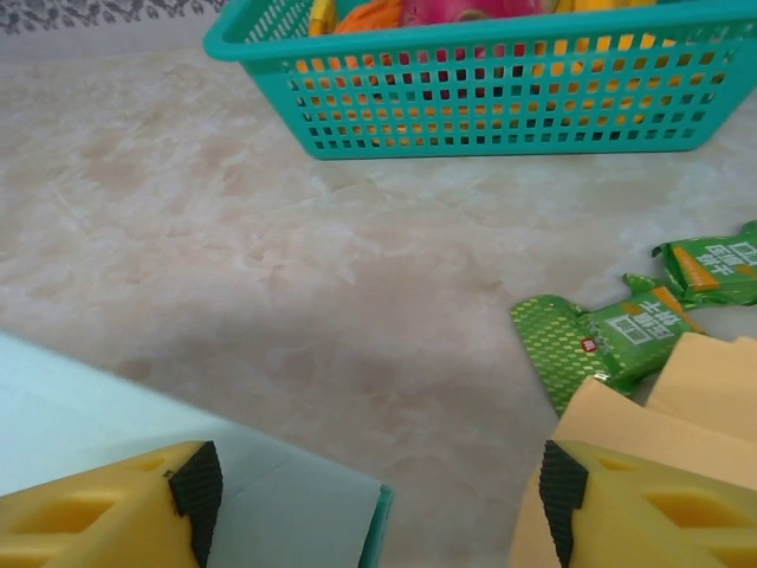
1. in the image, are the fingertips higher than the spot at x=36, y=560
Yes.
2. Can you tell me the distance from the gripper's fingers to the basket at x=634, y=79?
The basket sits 27.3cm from the gripper's fingertips.
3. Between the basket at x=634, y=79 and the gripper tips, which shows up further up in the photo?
The basket at x=634, y=79 is further up in the photo.
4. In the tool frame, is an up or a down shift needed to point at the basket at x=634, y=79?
It's up in the gripper's frame.
